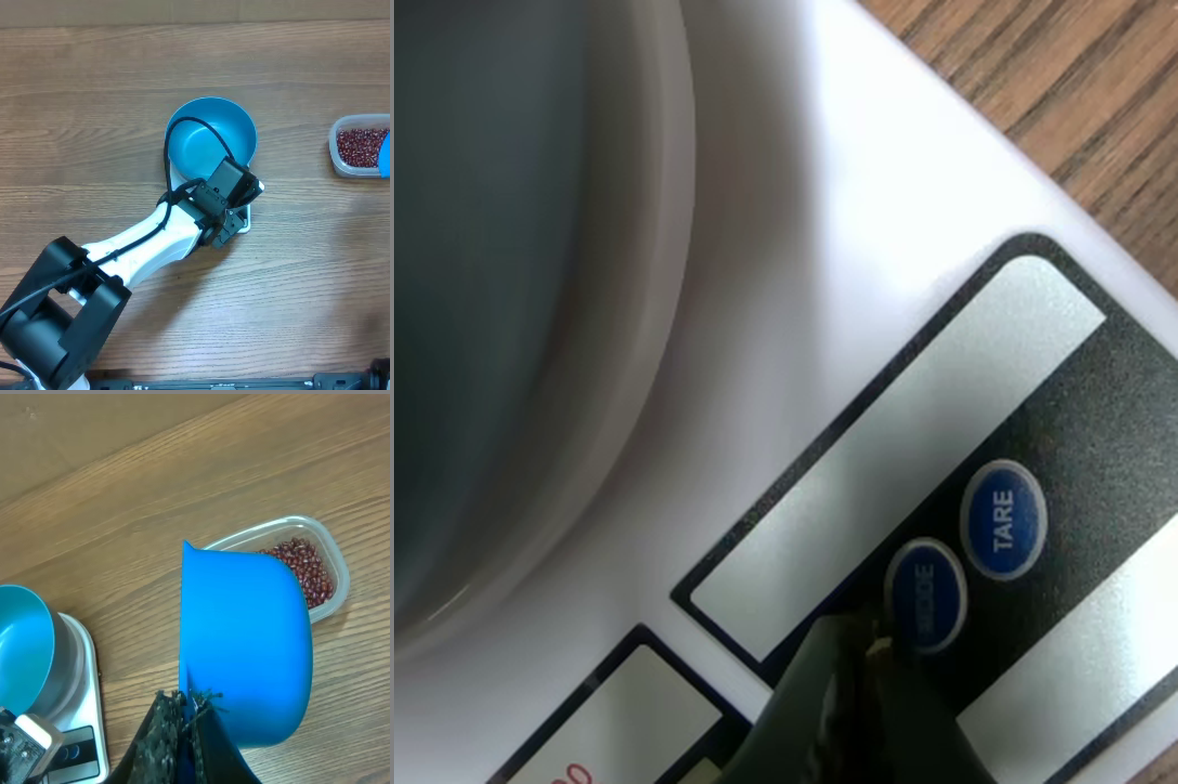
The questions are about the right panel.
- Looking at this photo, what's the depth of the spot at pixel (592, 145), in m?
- Estimated at 0.094 m.
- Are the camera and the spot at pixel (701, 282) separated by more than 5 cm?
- Yes
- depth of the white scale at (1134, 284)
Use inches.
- 3.3 in, roughly.
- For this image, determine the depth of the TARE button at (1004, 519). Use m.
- Estimated at 0.091 m.
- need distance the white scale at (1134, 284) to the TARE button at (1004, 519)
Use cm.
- Around 3.3 cm, point to point.
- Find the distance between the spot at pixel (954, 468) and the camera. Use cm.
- 9.2 cm from the camera.
